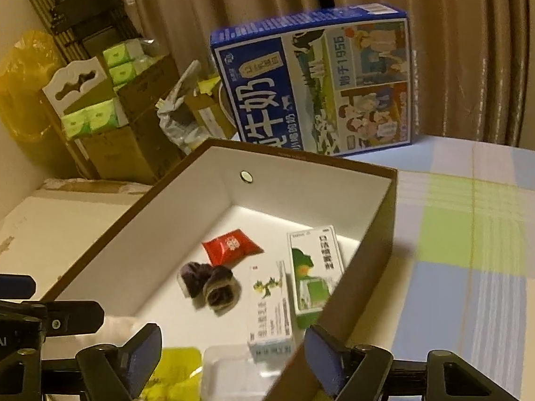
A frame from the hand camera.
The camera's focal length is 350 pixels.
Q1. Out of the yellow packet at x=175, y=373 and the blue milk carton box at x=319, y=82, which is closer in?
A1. The yellow packet

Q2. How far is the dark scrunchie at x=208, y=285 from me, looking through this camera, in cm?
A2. 36.9 cm

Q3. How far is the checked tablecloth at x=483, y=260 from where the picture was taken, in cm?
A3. 32.8 cm

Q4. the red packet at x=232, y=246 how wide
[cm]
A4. 3.6 cm

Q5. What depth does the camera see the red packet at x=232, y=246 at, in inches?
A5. 16.4 in

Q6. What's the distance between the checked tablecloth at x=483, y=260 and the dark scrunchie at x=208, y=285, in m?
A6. 0.316 m

